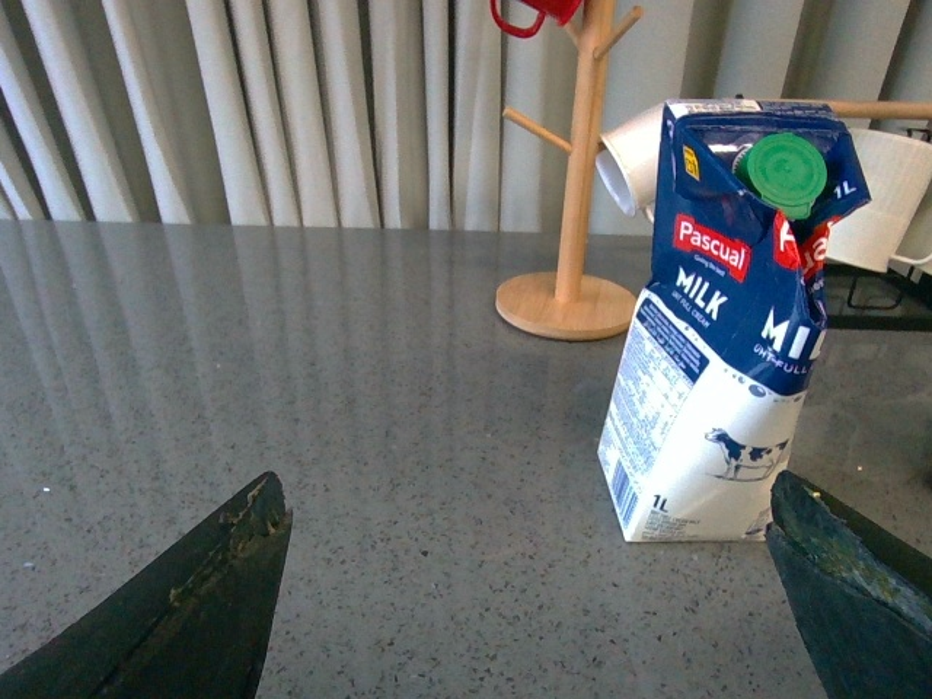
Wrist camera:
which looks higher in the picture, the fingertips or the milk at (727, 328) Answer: In the picture, the milk at (727, 328) appears higher than the fingertips.
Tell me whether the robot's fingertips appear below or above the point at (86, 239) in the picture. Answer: The robot's fingertips appear below the point at (86, 239) in the picture.
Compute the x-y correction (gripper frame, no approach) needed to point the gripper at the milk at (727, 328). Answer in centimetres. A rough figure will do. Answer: You'd move 10 centimetres to the right and 4 centimetres down.
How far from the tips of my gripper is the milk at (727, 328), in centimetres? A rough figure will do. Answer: Looks like 17 centimetres.
